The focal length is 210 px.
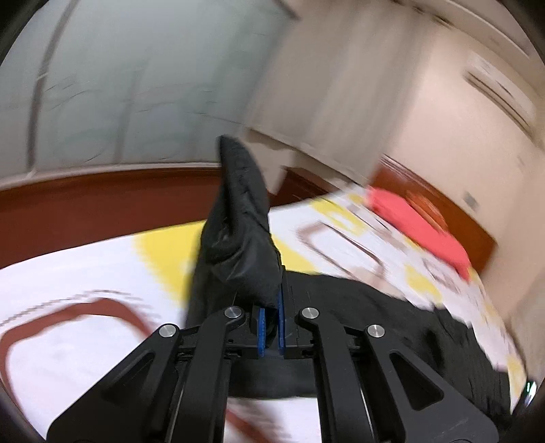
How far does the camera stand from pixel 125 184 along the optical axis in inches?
50.71

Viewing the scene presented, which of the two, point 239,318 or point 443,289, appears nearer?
point 239,318

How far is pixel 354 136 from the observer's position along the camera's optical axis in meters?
1.517

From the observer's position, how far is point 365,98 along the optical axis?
1.376 m

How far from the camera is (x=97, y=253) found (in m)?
0.190

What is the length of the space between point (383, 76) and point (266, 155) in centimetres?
136.9

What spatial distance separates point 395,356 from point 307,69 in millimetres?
2097

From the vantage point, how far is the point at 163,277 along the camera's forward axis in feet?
0.723

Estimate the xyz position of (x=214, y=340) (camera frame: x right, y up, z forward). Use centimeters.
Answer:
(-2.0, -4.0, 6.2)

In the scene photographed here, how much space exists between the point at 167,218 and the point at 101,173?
662 millimetres

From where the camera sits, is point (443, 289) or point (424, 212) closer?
point (443, 289)

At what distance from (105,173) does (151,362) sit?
5.439 ft

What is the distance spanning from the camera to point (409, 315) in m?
0.282

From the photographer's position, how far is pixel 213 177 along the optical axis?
2.091 m

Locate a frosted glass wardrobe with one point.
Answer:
(119, 95)

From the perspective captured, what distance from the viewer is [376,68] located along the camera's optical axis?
4.095ft

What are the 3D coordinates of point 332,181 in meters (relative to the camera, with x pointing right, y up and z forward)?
(0.508, 0.349, 1.745)

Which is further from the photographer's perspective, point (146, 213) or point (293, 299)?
point (146, 213)
